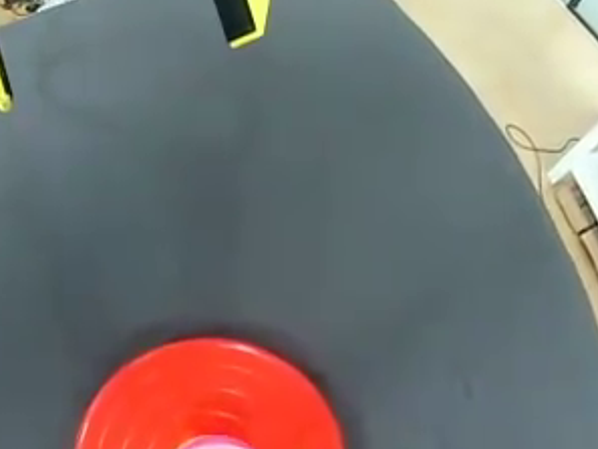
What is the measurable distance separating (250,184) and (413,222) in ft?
0.443

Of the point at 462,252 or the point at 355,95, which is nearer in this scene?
the point at 462,252

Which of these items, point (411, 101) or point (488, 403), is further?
point (411, 101)

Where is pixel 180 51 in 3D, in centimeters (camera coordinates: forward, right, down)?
(39.0, -11.0, -17.8)

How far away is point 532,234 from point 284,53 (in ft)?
0.971

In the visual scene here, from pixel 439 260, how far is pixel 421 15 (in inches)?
74.72

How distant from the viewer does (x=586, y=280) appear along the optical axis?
1.282m

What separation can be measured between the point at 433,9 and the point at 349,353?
211.0cm

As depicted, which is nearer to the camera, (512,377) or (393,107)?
(512,377)

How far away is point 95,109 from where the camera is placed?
0.342m

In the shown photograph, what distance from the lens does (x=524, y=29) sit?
80.29 inches

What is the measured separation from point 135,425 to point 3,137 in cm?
28.6

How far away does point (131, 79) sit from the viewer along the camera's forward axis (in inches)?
14.34

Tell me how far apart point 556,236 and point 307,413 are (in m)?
0.314

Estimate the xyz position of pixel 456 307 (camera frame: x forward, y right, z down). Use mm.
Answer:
(318, 126, 60)

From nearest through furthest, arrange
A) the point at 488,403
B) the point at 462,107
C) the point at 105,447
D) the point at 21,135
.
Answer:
the point at 105,447 → the point at 488,403 → the point at 21,135 → the point at 462,107

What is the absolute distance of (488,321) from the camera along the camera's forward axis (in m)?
0.319

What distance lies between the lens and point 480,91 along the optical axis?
1612mm

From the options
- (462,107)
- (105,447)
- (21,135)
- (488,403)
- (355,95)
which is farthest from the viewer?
(462,107)

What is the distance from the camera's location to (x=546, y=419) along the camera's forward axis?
0.292 meters

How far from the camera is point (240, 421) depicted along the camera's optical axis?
228mm

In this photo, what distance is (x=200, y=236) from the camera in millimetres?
303

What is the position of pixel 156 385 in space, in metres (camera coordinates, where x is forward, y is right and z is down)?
(0.230, -0.084, 0.095)
